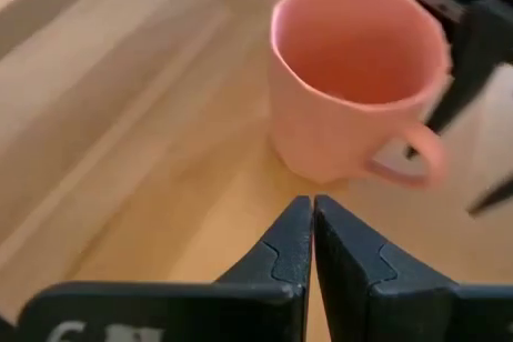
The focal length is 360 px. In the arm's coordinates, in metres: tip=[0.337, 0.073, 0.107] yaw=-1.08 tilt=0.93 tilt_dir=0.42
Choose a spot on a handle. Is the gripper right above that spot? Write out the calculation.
Handle: at (424, 141)
Spot straight below the gripper: (276, 289)
Gap right in the image ~ 0.066 m
Gap up in the image ~ 0.055 m
Image right, in the arm's axes = (cos(yaw), sin(yaw)) = (cos(-1.08), sin(-1.08)) = (0.471, -0.882)
Image up, in the arm's axes = (-sin(yaw), cos(yaw)) = (0.882, 0.471)
Move = gap right * image right + gap up * image up = 0.066 * (0.471, -0.882) + 0.055 * (0.882, 0.471) = (0.080, -0.032) m
Target = tip + move = (0.337, 0.073) + (0.080, -0.032) = (0.417, 0.041) m
Length of the move = sqrt(0.080**2 + (-0.032)**2) = 0.086 m
Lined up (within 0.02 m)? 0.086 >= 0.02, so no
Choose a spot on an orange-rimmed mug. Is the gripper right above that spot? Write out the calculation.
Orange-rimmed mug: at (360, 64)
Spot straight below the gripper: (276, 289)
Gap right in the image ~ 0.047 m
Gap up in the image ~ 0.121 m
Image right, in the arm's axes = (cos(yaw), sin(yaw)) = (cos(-1.08), sin(-1.08)) = (0.471, -0.882)
Image up, in the arm's axes = (-sin(yaw), cos(yaw)) = (0.882, 0.471)
Move = gap right * image right + gap up * image up = 0.047 * (0.471, -0.882) + 0.121 * (0.882, 0.471) = (0.129, 0.016) m
Target = tip + move = (0.337, 0.073) + (0.129, 0.016) = (0.466, 0.089) m
Length of the move = sqrt(0.129**2 + 0.016**2) = 0.130 m
Lined up (within 0.02 m)? 0.130 >= 0.02, so no
